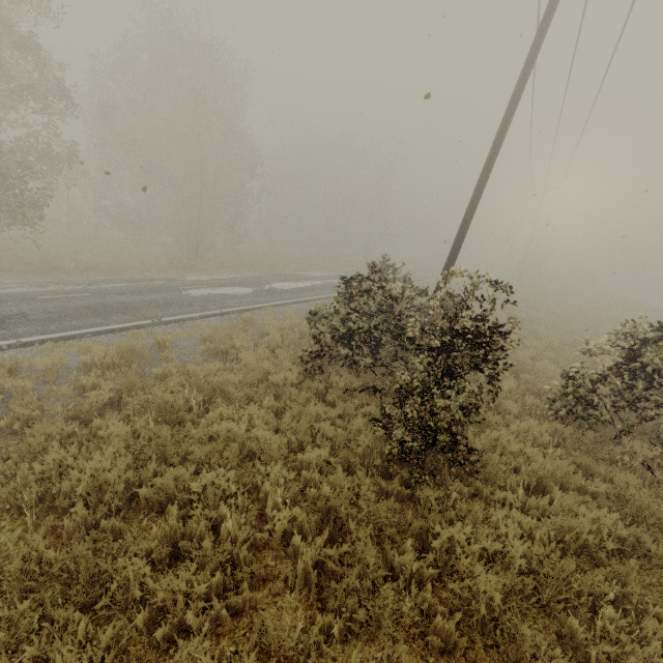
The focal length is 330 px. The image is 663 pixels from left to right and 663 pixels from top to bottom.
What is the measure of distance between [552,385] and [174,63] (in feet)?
103

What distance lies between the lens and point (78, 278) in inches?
611

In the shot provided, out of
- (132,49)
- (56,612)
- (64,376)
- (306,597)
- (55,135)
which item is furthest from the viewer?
(132,49)

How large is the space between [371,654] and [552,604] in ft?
7.05

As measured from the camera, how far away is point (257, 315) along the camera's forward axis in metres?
13.2

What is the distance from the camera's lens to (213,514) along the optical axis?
407cm

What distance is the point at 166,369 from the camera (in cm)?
716

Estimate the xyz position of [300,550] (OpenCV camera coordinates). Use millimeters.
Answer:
(-334, 2395, 3623)

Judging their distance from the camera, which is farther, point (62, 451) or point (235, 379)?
point (235, 379)

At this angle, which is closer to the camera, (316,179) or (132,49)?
(132,49)

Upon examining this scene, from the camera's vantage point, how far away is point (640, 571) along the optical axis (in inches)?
167

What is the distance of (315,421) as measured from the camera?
6.57 m

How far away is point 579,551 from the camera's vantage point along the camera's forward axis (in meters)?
4.26

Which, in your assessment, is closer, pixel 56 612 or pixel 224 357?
pixel 56 612

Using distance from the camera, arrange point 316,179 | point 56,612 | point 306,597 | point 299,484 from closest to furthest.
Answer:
point 56,612
point 306,597
point 299,484
point 316,179

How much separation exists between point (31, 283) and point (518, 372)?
1769cm

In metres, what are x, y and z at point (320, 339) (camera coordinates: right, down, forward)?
(-0.25, 0.18, 7.74)

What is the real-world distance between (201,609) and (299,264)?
92.0 ft

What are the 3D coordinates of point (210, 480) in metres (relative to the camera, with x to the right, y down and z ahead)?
(-1.56, 1.92, 4.28)

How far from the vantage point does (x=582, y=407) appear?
22.2 feet
